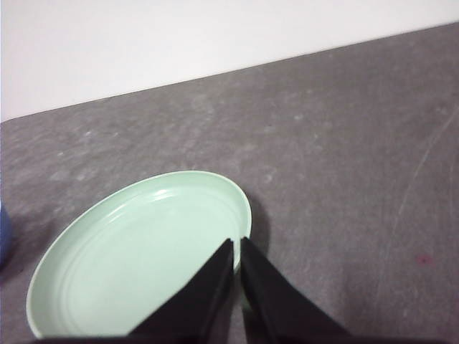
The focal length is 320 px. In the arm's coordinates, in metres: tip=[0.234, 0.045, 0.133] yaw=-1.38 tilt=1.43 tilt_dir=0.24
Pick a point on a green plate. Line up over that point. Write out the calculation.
Green plate: pixel (136, 247)
Going straight down, the gripper lands: below the image
Offset right in the image ≈ -0.136 m
Offset up in the image ≈ 0.146 m
Image right, in the arm's axes = (cos(yaw), sin(yaw)) = (cos(-1.38), sin(-1.38)) = (0.190, -0.982)
Image up, in the arm's axes = (-sin(yaw), cos(yaw)) = (0.982, 0.190)
Move = offset right · image right + offset up · image up = -0.136 · (0.190, -0.982) + 0.146 · (0.982, 0.190) = (0.118, 0.161) m
Target = tip + move = (0.234, 0.045) + (0.118, 0.161) = (0.352, 0.206) m
Distance to move = √(0.118² + 0.161²) = 0.200 m
Lined up already (within 0.02 m)? 0.200 ≥ 0.02, so no
